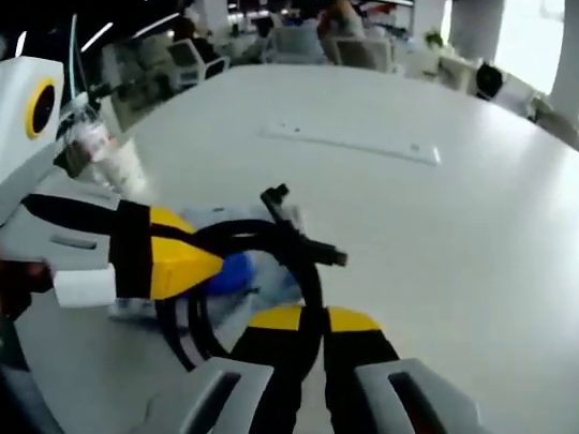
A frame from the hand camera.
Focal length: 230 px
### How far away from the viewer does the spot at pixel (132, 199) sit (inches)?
Roughly 11.3 in.

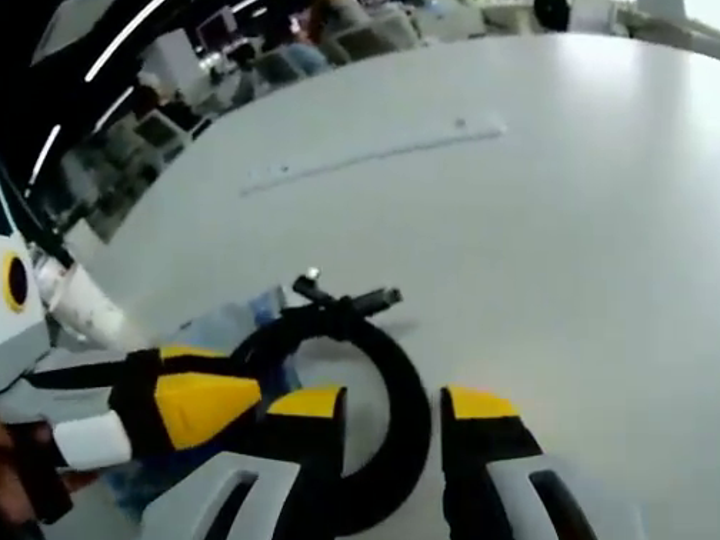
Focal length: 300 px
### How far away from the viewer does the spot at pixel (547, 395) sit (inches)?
Roughly 4.1 in.

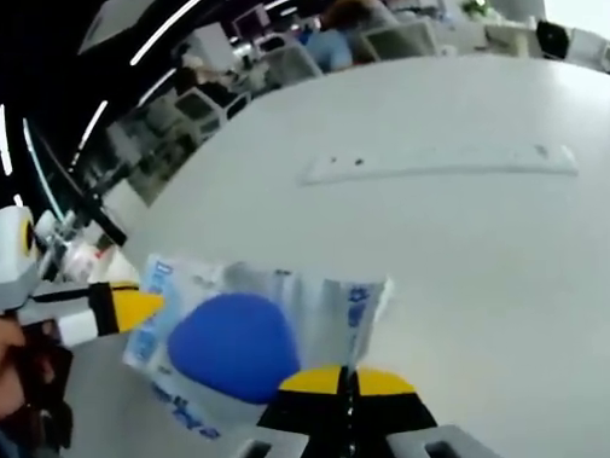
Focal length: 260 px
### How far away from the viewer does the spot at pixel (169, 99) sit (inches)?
Roughly 166.0 in.

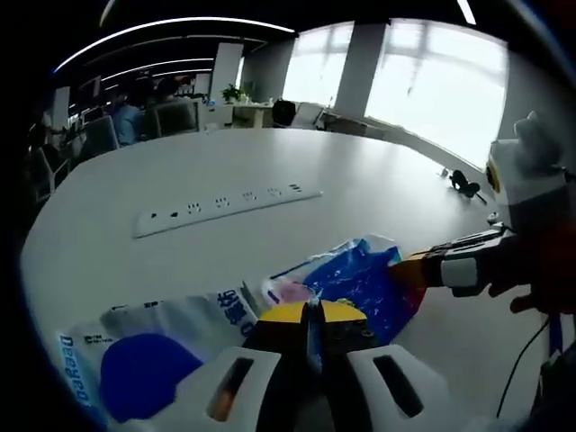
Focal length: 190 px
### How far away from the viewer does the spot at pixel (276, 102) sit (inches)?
Roughly 77.2 in.

